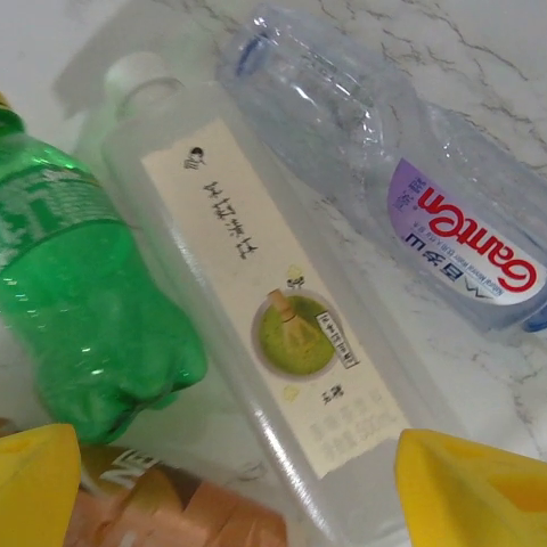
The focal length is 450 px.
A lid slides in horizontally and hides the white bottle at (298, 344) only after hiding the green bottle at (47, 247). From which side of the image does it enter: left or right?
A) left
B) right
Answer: A)
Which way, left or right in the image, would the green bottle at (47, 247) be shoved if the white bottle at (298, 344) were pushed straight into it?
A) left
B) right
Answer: A)
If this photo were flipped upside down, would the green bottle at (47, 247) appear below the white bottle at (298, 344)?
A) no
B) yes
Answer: B)
